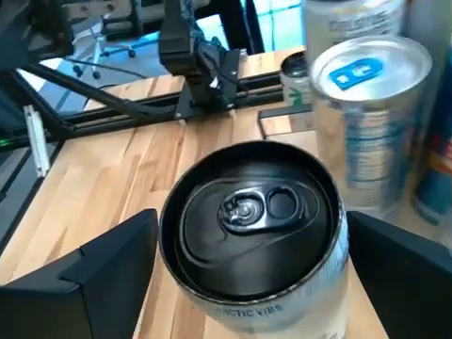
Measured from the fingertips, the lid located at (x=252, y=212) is 1.8 centimetres away.
